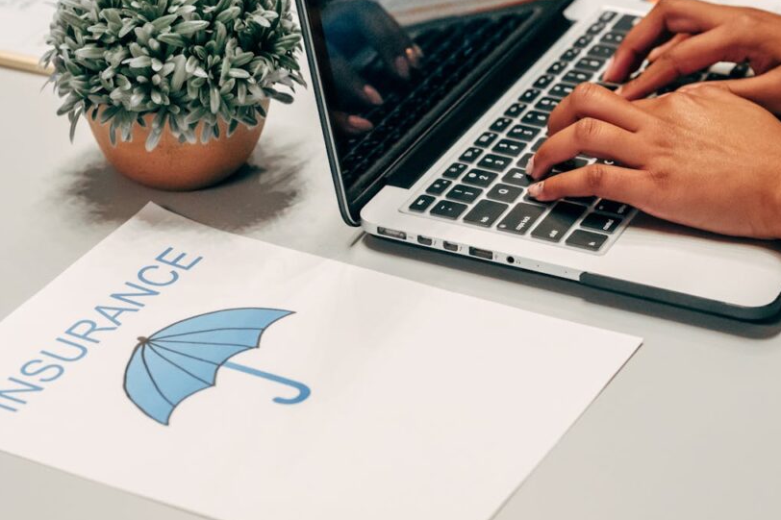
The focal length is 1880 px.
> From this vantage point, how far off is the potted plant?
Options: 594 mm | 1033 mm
1033 mm
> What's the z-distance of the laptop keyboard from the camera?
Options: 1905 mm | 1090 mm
1090 mm
